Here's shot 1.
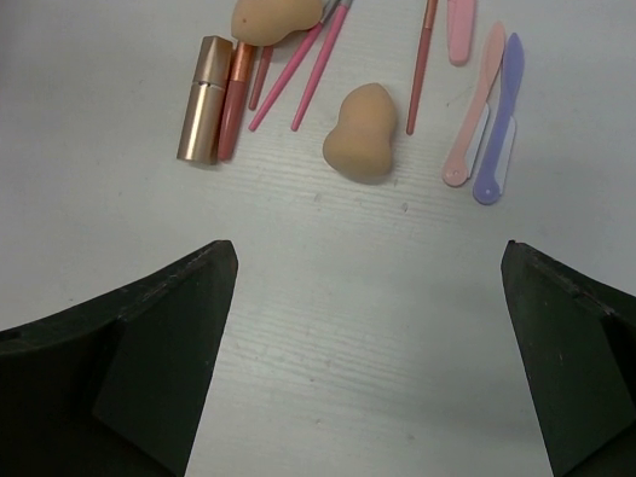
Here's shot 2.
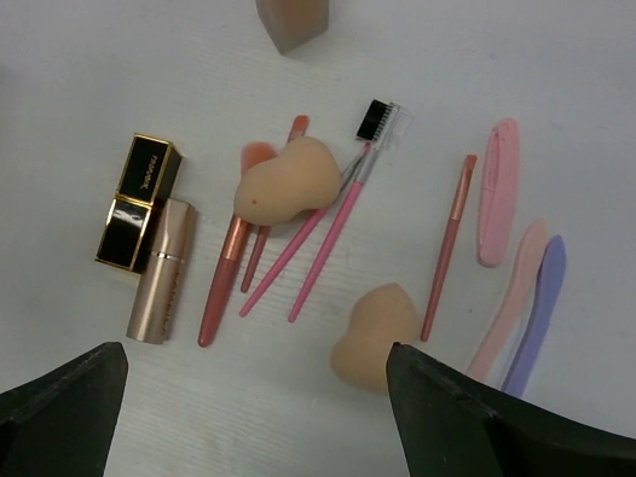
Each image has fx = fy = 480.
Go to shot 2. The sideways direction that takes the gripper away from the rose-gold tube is right.
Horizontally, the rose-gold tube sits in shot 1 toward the left.
